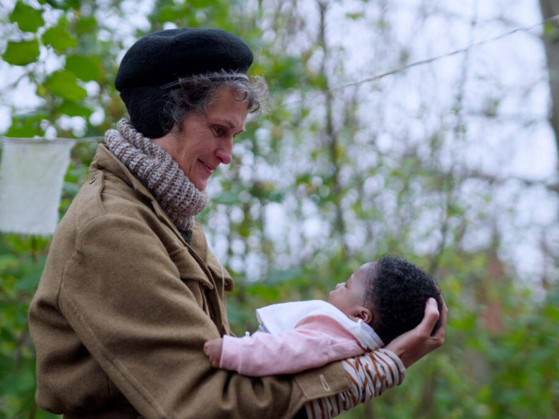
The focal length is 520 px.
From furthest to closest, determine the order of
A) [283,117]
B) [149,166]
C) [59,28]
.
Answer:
[283,117]
[59,28]
[149,166]

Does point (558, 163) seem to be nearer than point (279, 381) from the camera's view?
No

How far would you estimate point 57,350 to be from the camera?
1.28m

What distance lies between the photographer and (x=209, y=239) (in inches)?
174

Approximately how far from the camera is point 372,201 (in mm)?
6017

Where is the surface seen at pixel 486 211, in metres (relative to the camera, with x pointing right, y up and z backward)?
(2.42, -0.03, -6.20)

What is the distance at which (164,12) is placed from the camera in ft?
10.5

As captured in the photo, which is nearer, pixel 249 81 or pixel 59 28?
pixel 249 81

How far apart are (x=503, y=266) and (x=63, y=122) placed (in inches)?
261

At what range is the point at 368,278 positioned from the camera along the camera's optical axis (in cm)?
169

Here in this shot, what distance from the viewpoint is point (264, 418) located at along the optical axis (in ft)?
3.83

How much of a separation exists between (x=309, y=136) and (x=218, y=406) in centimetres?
490

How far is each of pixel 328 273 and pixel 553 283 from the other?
229 centimetres

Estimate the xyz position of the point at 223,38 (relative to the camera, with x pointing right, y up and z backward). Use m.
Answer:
(-0.17, 0.51, -1.56)

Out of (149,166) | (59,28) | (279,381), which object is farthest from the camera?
(59,28)

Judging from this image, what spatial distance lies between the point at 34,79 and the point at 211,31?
1810mm

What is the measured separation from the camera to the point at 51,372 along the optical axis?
1295mm

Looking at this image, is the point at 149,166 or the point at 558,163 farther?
the point at 558,163

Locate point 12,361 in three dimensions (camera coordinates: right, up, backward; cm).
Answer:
(-146, -83, -283)

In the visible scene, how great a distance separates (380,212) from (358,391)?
483cm

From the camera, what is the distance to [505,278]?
746cm

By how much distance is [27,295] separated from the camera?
3.12 metres

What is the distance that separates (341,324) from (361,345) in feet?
0.25
